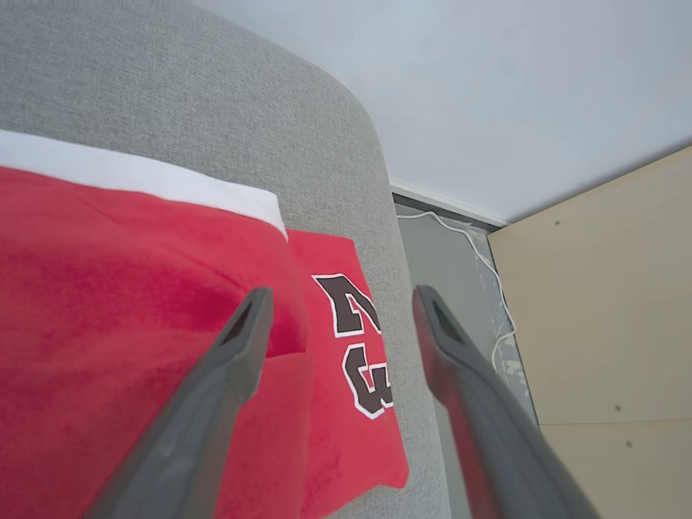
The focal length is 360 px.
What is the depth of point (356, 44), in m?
0.452
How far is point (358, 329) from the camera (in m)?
0.228
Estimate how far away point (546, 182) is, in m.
0.840
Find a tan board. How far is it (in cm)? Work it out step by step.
Location: (657, 271)
Endpoints: (652, 164), (668, 419)
Size in pixels = sqrt((668 - 652)^2 + (419 - 164)^2) = 256 px
True size: about 49.0 cm
Depth = focal length * true size / size in pixels = 360 * 49.0 / 256 = 68.9 cm
